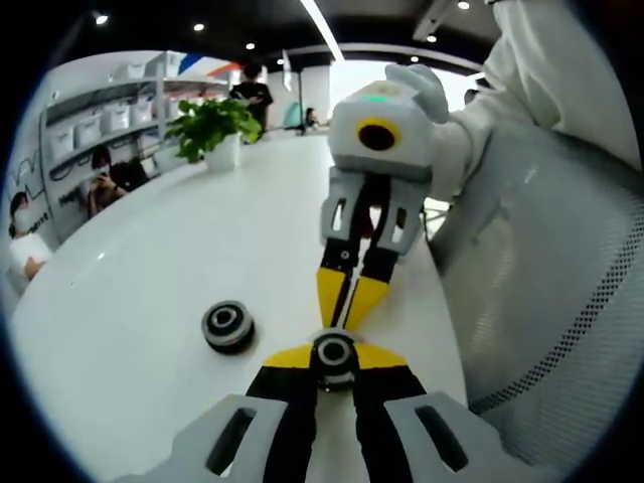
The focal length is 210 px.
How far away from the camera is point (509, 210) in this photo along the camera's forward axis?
0.160m

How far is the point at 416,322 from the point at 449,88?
17.744 ft

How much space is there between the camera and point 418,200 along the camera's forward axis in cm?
14.5

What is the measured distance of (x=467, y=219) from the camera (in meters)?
0.218

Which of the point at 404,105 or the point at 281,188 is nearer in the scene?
the point at 404,105

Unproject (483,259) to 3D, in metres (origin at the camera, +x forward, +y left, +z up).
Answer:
(0.181, -0.162, -0.014)

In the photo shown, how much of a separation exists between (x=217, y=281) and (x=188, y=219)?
216mm

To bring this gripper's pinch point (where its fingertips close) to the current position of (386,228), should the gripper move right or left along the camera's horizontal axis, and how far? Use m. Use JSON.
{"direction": "right", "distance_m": 0.037}

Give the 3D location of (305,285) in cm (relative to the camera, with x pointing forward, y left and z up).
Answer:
(19.7, 2.2, -3.7)

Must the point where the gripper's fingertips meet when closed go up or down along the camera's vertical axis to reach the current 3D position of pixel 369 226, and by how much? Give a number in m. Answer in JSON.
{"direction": "up", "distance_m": 0.075}

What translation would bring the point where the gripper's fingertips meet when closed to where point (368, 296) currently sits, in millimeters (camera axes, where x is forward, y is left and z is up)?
(21, -23, 25)

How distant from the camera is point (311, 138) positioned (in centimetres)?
149.0

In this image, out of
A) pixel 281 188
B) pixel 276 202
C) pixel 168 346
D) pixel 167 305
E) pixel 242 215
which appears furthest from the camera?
pixel 281 188

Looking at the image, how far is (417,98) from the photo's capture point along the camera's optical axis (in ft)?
0.329

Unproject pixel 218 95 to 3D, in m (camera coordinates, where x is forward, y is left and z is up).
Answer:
(2.478, 1.770, 2.429)

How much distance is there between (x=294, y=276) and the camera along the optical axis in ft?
0.681

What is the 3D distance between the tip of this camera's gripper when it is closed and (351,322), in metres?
0.026

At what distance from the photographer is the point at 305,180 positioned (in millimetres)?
481

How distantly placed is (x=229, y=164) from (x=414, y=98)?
0.743 meters

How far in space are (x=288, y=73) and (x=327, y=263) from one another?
6.806ft

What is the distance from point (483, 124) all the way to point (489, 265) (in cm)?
18.0

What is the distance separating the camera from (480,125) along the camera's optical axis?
18.8 cm

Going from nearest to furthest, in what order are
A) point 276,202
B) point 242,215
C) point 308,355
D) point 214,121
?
point 308,355 → point 242,215 → point 276,202 → point 214,121

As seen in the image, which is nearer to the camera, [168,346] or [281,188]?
[168,346]

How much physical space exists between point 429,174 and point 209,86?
3413 millimetres

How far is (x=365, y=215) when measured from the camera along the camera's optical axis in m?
0.171

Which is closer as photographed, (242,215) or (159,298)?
(159,298)
